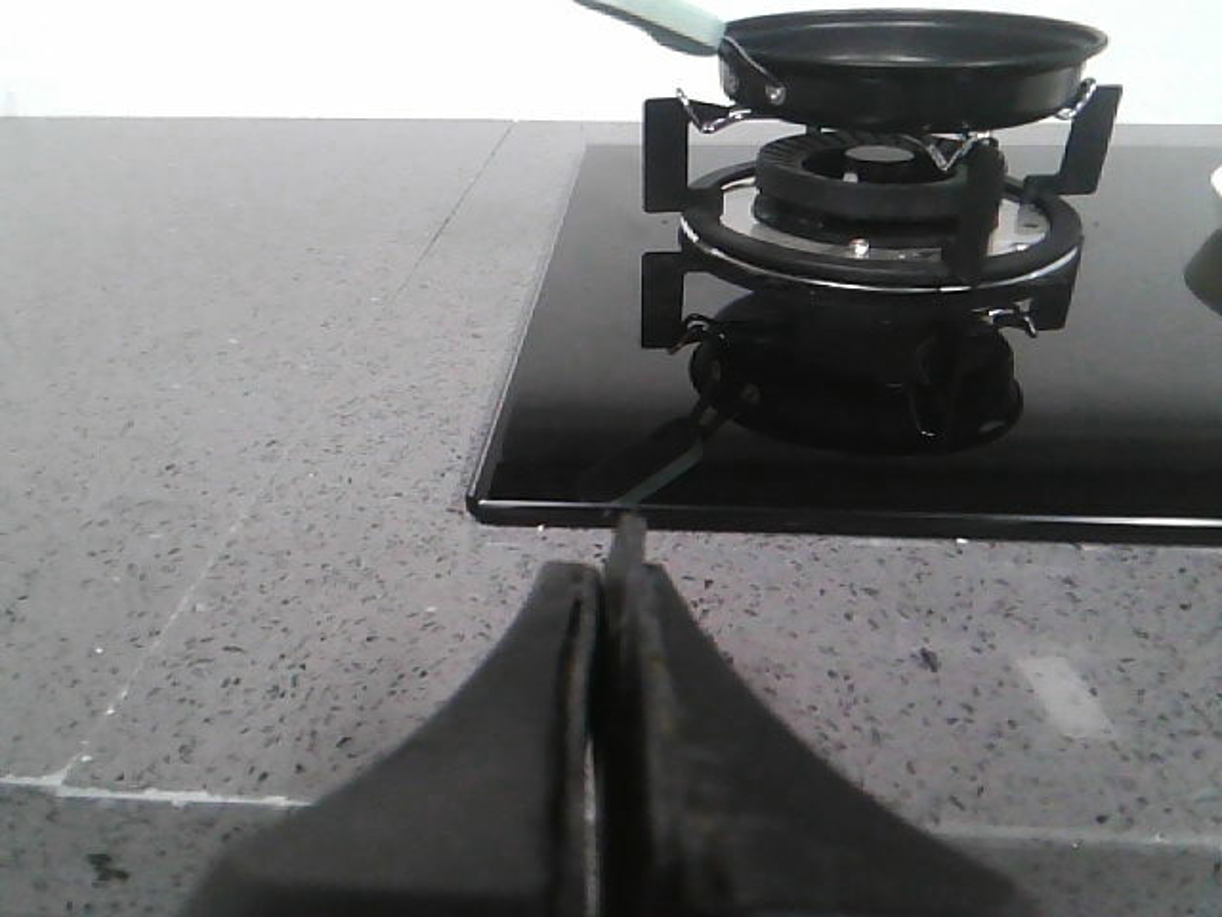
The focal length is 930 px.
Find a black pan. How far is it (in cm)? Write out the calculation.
Location: (951, 86)
Edges: (722, 71), (1081, 71)
Apparent size = 1081 - 722 = 359 px
Actual size ≈ 13.4 cm
Depth = focal length · actual size / apparent size = 930 · 13.4 / 359 = 34.7 cm
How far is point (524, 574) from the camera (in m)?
0.23
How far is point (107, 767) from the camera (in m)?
0.18
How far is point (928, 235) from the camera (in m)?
0.39
